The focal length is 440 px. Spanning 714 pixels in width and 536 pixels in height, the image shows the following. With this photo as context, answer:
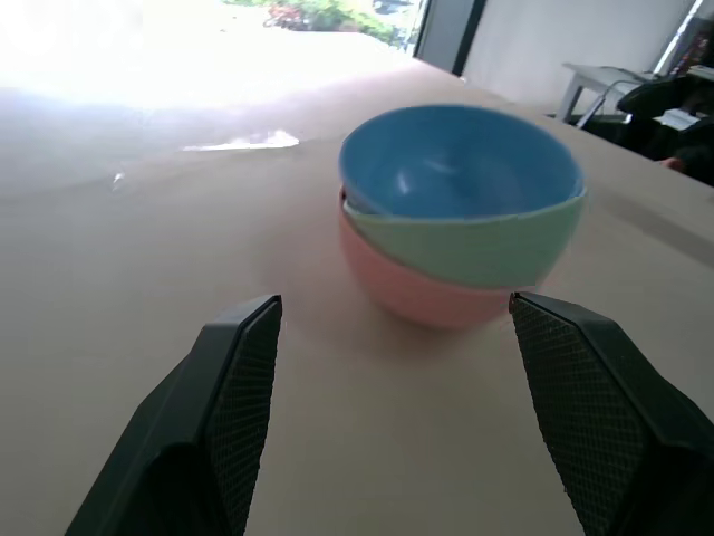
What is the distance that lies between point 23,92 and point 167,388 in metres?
0.495

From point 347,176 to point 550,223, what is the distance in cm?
10.3

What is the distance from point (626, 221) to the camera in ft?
1.493

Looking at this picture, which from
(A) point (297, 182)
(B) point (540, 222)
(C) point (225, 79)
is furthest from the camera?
(C) point (225, 79)

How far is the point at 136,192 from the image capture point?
331 millimetres

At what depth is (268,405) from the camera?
3.48 inches

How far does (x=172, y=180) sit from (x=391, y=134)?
0.179 metres

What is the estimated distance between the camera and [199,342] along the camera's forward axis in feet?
0.248

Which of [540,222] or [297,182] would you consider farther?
[297,182]

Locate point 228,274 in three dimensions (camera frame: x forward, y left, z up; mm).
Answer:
(277, 80, -3)

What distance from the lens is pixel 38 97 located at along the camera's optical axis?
1.386 ft

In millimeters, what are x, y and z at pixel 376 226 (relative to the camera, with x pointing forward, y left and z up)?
(213, -8, 20)

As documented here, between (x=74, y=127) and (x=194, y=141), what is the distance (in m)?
0.100

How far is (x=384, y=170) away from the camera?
288 millimetres

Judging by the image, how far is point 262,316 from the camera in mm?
88

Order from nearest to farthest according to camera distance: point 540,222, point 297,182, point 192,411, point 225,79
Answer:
point 192,411 → point 540,222 → point 297,182 → point 225,79

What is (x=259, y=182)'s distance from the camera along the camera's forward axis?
0.377 metres

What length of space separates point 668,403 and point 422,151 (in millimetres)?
258

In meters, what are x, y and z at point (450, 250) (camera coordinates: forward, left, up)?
(0.206, -0.041, 0.008)

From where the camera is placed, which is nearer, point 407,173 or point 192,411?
point 192,411

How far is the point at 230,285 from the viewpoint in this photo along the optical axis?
0.884 ft

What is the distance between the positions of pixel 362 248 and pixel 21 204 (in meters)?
0.234

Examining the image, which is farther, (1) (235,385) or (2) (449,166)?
(2) (449,166)
